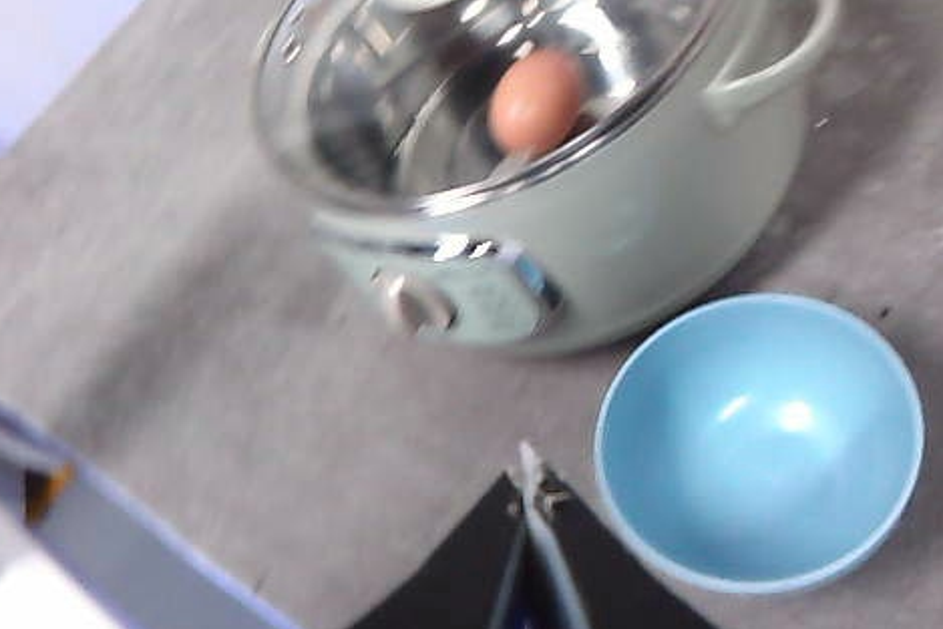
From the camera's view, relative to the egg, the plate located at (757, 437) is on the right.
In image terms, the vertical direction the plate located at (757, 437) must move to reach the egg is up.
